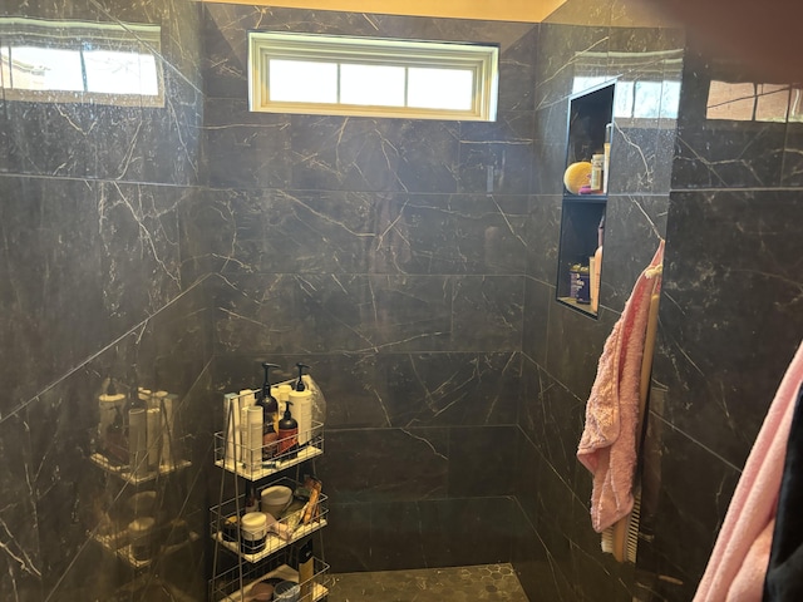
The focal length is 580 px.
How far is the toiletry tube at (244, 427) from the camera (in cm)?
218.2
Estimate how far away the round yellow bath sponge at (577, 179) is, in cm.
212.9
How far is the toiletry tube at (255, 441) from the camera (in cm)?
217.8
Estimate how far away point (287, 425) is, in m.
2.26
